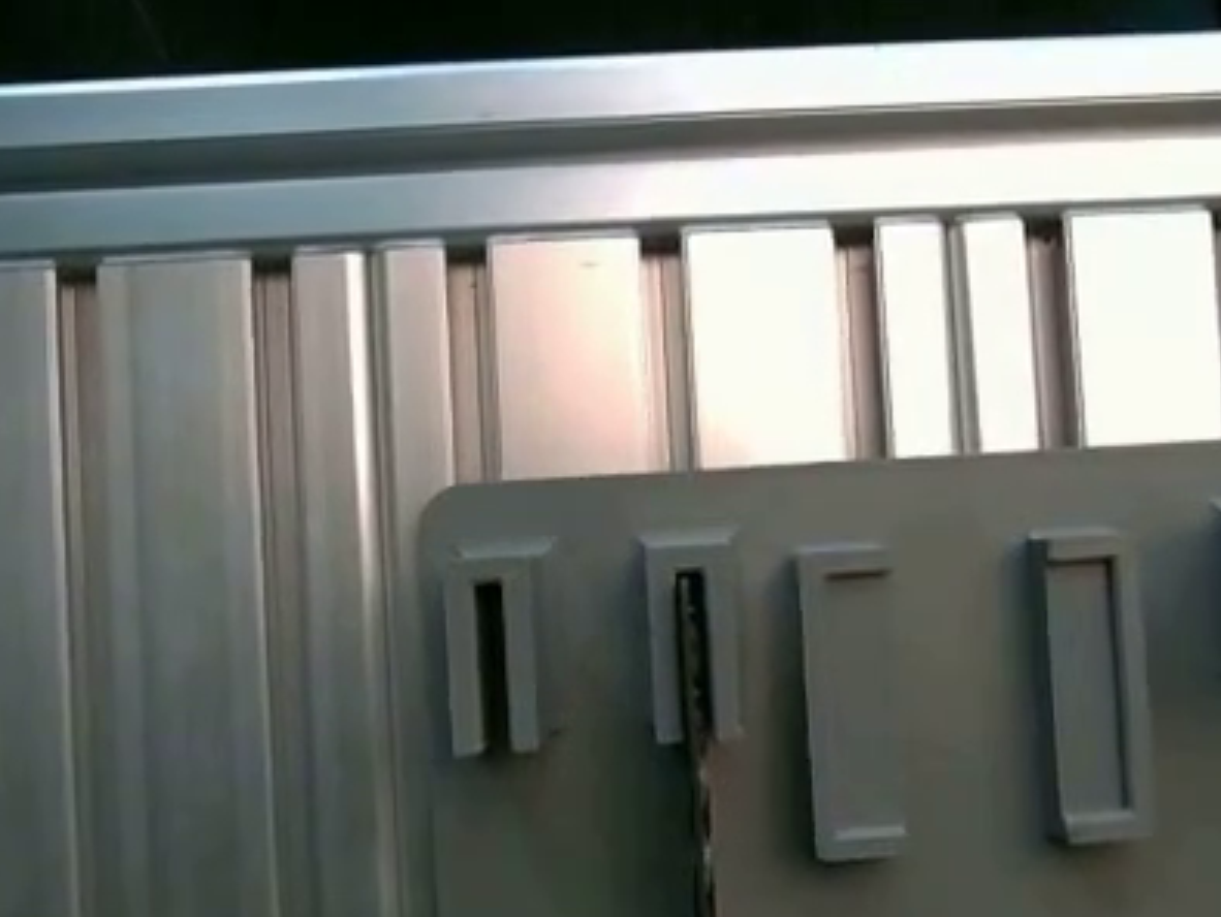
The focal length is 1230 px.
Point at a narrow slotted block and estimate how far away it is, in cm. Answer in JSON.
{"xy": [841, 577], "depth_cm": 23.6}
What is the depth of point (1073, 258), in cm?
25.4
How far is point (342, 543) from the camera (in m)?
0.247
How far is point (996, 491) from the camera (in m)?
0.245
